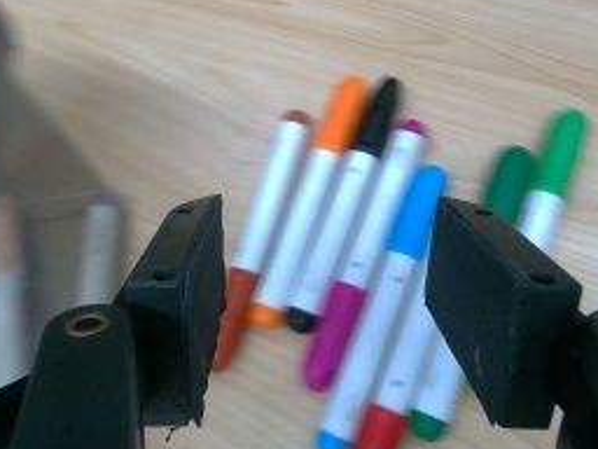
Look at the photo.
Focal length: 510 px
the spot at (335, 249) to the spot at (181, 19) dist (centimetres) ... 18.7
nearer the camera, the spot at (85, 127) or the spot at (185, 239) ... spot at (185, 239)
the spot at (181, 19) distance from lens (centimetres) ... 31.5
